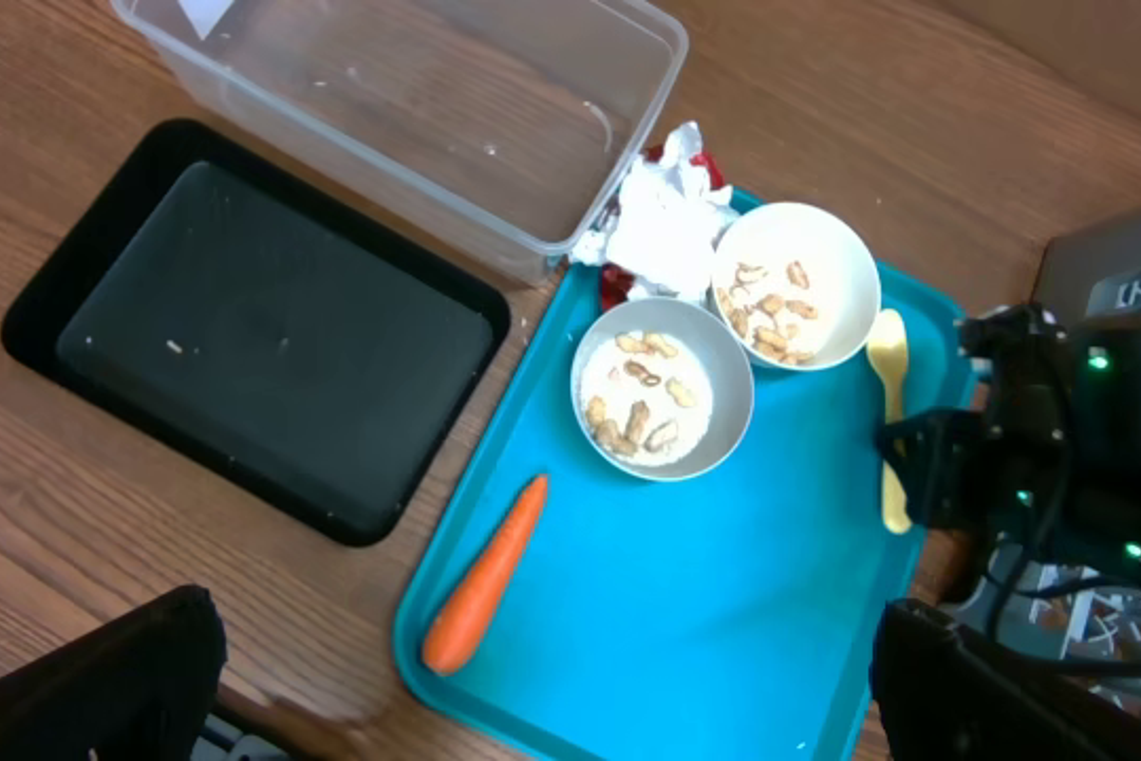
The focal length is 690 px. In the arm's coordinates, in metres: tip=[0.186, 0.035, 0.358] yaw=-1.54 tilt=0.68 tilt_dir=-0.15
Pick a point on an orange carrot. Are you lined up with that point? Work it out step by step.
Orange carrot: pixel (459, 626)
Going straight down, the gripper lands at: (466, 546)
Error right in the picture ≈ -0.003 m
Error up in the picture ≈ -0.047 m
Picture right, in the arm's axes = (cos(yaw), sin(yaw)) = (cos(-1.54), sin(-1.54)) = (0.031, -1.000)
Picture up, in the arm's axes = (-sin(yaw), cos(yaw)) = (1.000, 0.031)
Move = error right × picture right + error up × picture up = -0.003 × (0.031, -1.000) + (-0.047) × (1.000, 0.031) = (-0.047, 0.002) m
Target = tip + move = (0.186, 0.035) + (-0.047, 0.002) = (0.139, 0.037) m
Distance to move = √((-0.047)² + 0.002²) = 0.047 m
Lined up (within 0.02 m)? 0.047 ≥ 0.02, so no
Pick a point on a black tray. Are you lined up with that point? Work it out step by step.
Black tray: pixel (235, 313)
Going straight down, the gripper lands at: (466, 546)
Error right in the picture ≈ -0.160 m
Error up in the picture ≈ 0.153 m
Picture right, in the arm's axes = (cos(yaw), sin(yaw)) = (cos(-1.54), sin(-1.54)) = (0.031, -1.000)
Picture up, in the arm's axes = (-sin(yaw), cos(yaw)) = (1.000, 0.031)
Move = error right × picture right + error up × picture up = -0.160 × (0.031, -1.000) + 0.153 × (1.000, 0.031) = (0.148, 0.165) m
Target = tip + move = (0.186, 0.035) + (0.148, 0.165) = (0.334, 0.200) m
Distance to move = √(0.148² + 0.165²) = 0.222 m
Lined up (within 0.02 m)? 0.222 ≥ 0.02, so no
